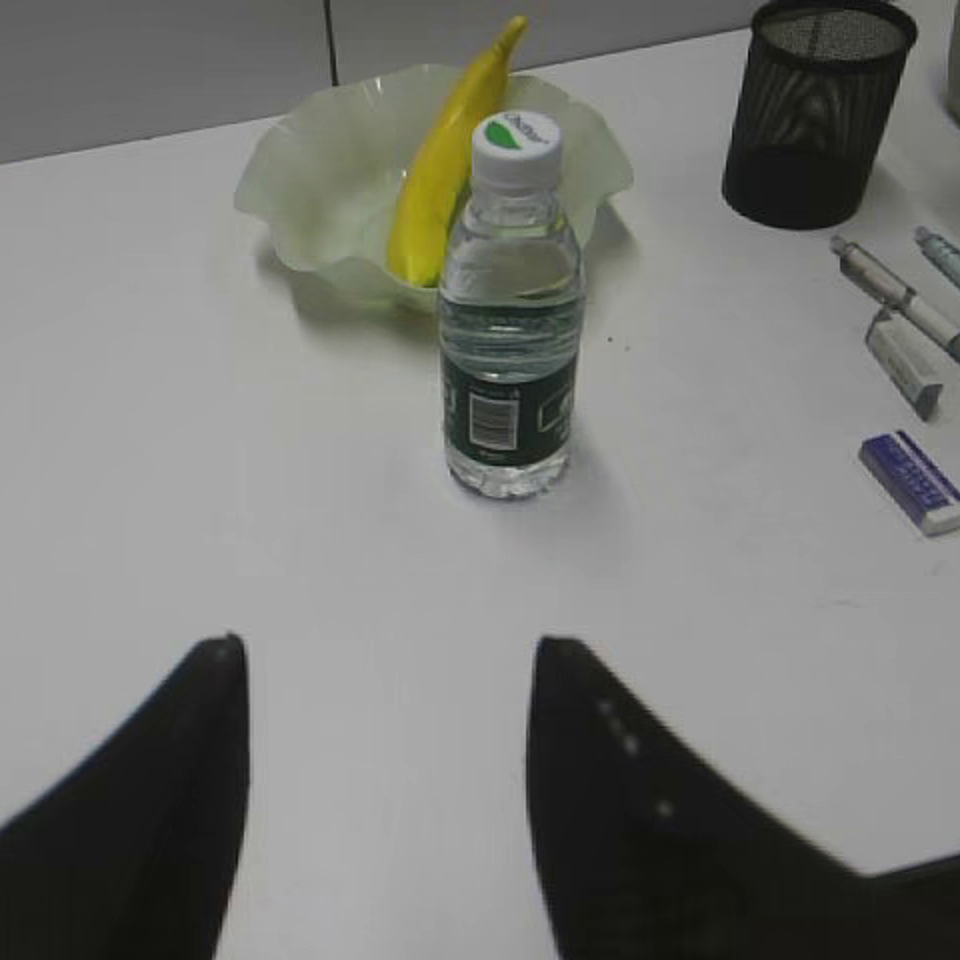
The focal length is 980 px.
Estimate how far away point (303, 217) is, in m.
0.584
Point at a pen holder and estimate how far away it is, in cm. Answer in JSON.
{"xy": [813, 113], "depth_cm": 52.3}
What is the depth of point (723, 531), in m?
0.431
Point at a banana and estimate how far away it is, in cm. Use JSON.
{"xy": [449, 145], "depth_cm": 56.9}
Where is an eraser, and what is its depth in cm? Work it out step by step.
Pixel: (917, 485)
Edges: (875, 437), (955, 528)
Size in the image = sqrt((955 - 875)^2 + (528 - 437)^2) = 121 px
Real size: about 5.0 cm
Depth = focal length * real size / size in the image = 980 * 5.0 / 121 = 40.5 cm
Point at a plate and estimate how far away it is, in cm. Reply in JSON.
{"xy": [307, 181], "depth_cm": 59.4}
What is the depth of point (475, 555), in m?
0.433
